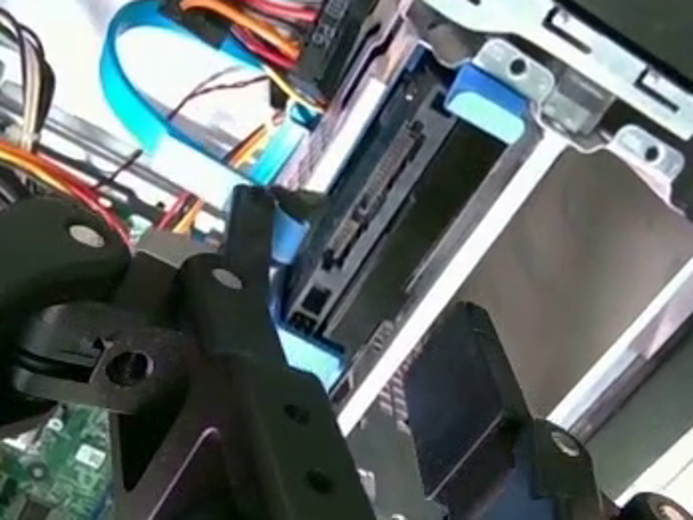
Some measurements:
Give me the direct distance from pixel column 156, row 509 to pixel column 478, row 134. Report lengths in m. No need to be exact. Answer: Approximately 0.11 meters.
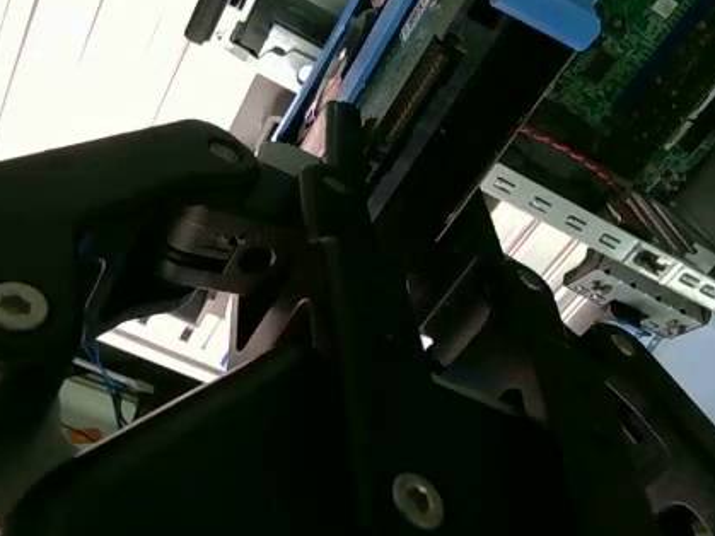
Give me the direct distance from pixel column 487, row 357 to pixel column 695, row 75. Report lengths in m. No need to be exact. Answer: Approximately 0.36 meters.
